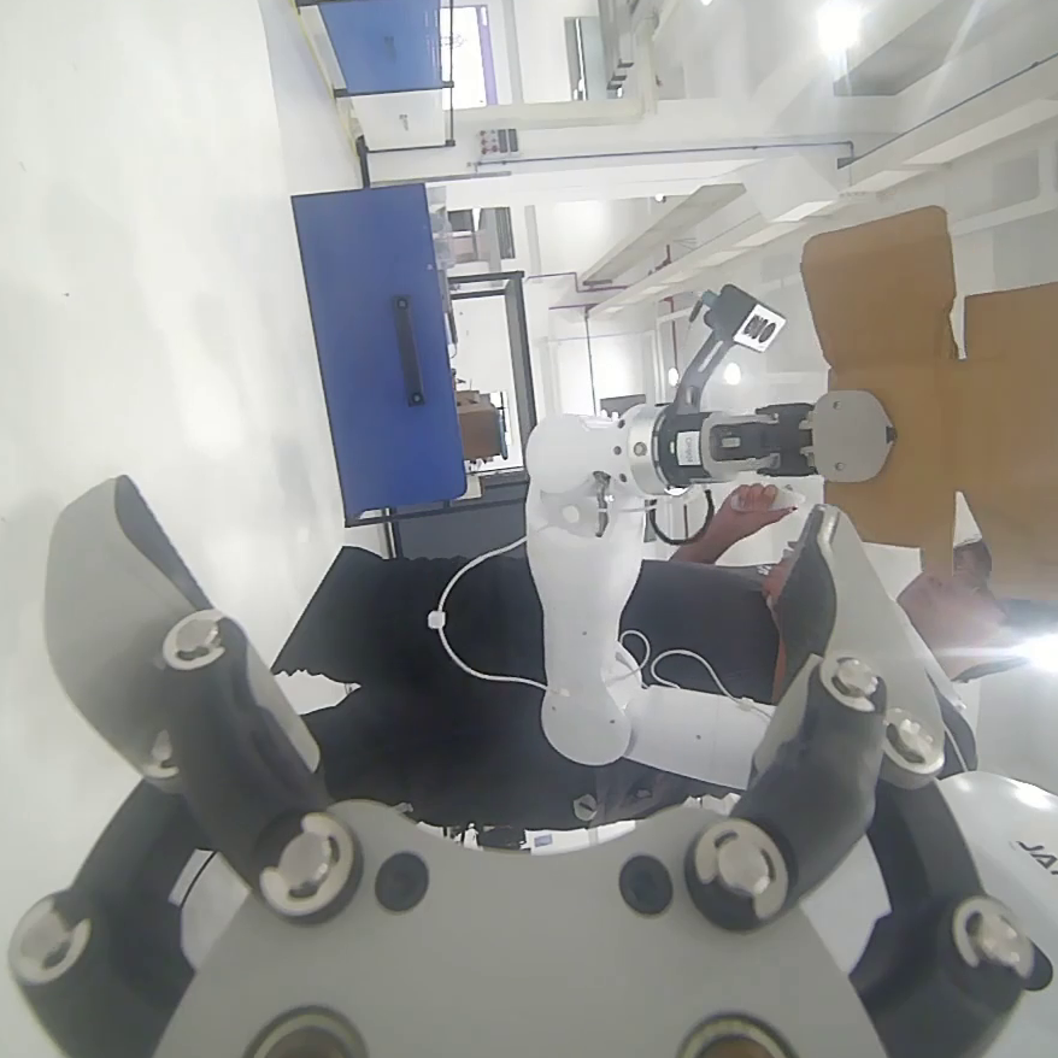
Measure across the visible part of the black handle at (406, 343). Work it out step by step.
Actual span ≈ 13.6 cm
Endpoints: (400, 296), (416, 405)
Span in the image = √((416 − 400)² + (405 − 296)²) = 110 px
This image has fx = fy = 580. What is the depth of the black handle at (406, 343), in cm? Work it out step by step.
Distance = focal length × actual span / span in the image = 580 × 13.6 / 110 = 71.7 cm
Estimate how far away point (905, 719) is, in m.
0.082
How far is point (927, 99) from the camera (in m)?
4.688
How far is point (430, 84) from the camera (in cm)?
481.2
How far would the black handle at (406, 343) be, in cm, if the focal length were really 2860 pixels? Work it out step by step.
Distance = focal length × actual span / span in the image = 2860 × 13.6 / 110 = 353.6 cm
